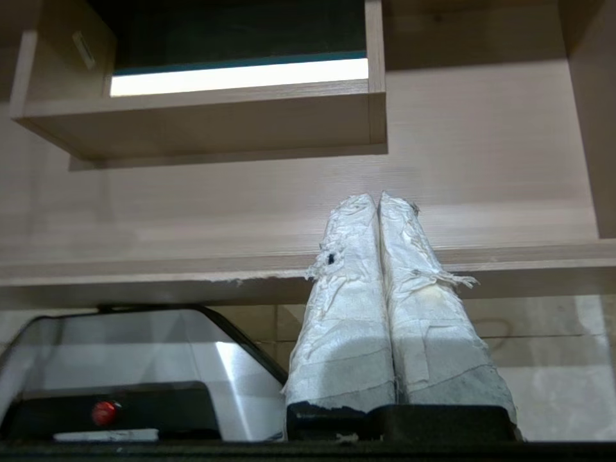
Operator: i need the depth for the drawer at (491,185)
Robot: 50.5 centimeters.
Operator: Pick the farther one: the point at (466,101) or the point at (279,97).
Robot: The point at (466,101).
Operator: Please compute the straight-line distance between the drawer at (491,185) and the point at (279,97).
Robot: 28.2 centimeters.
Operator: What's the camera's distance to the point at (521,212)?
Robot: 49.1 centimeters.
Operator: Depth to the point at (593,68), please.
Robot: 46.7 centimeters.
Operator: Measure the point at (143,381) to the point at (47,402), straight line.
Robot: 12.9 centimeters.
Operator: Find the distance between the point at (47,402) and the camera.
Robot: 53.7 centimeters.
Operator: What distance separates the point at (593,68) from the point at (466,101)?
Robot: 15.1 centimeters.
